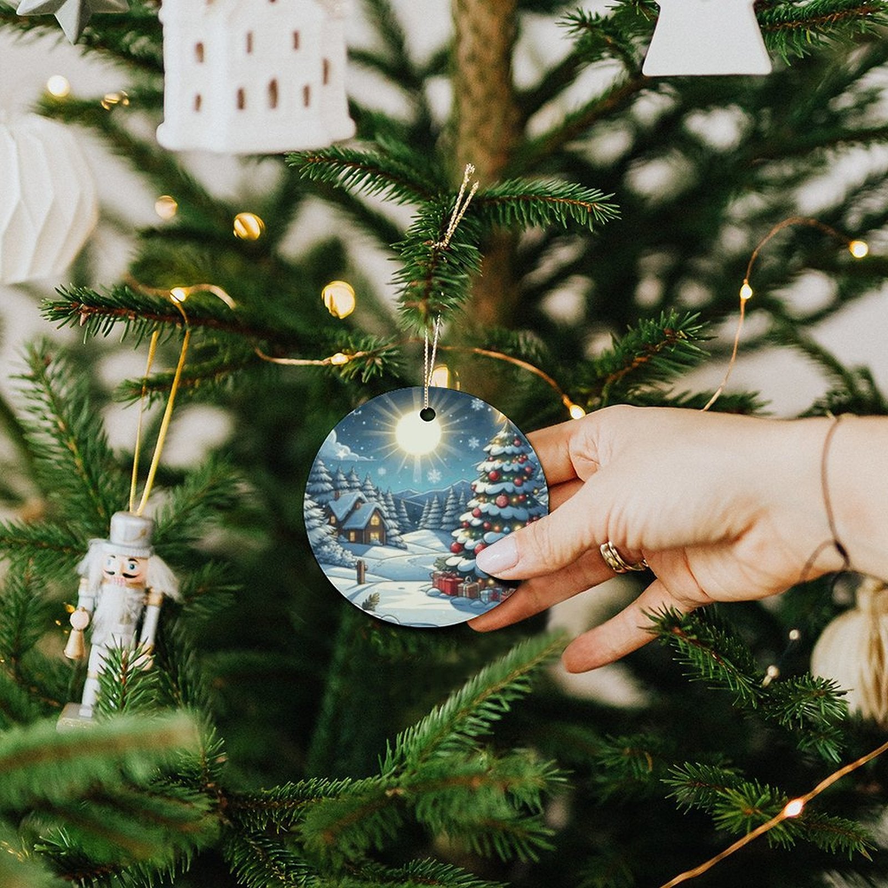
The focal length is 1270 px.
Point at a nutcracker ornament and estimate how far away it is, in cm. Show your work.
Pixel: (116, 602)
Opposite edges: (81, 721), (143, 517)
Size in the image = √((143 − 81)² + (721 − 517)²) = 213 px
Real size ≈ 6.9 cm
Distance from the camera = focal length × real size / size in the image = 1270 × 6.9 / 213 = 41.1 cm
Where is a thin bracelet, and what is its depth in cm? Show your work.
Pixel: (828, 508)
Opposite edges: (833, 417), (837, 575)
Size in the image = √((837 − 833)² + (575 − 417)²) = 158 px
Real size ≈ 5.0 cm
Distance from the camera = focal length × real size / size in the image = 1270 × 5.0 / 158 = 40.2 cm
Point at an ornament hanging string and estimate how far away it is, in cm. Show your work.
Pixel: (164, 419)
Opposite edges: (137, 513), (180, 300)
Size in the image = √((180 − 137)² + (513 − 300)²) = 217 px
Real size ≈ 7.5 cm
Distance from the camera = focal length × real size / size in the image = 1270 × 7.5 / 217 = 43.9 cm
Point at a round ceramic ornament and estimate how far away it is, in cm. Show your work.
Pixel: (420, 504)
Opposite edges: (356, 606), (484, 402)
Size in the image = √((484 − 356)² + (606 − 402)²) = 241 px
Real size ≈ 8.2 cm
Distance from the camera = focal length × real size / size in the image = 1270 × 8.2 / 241 = 43.2 cm
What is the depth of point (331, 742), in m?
0.474
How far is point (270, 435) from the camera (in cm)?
57.5
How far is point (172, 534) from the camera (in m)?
0.443
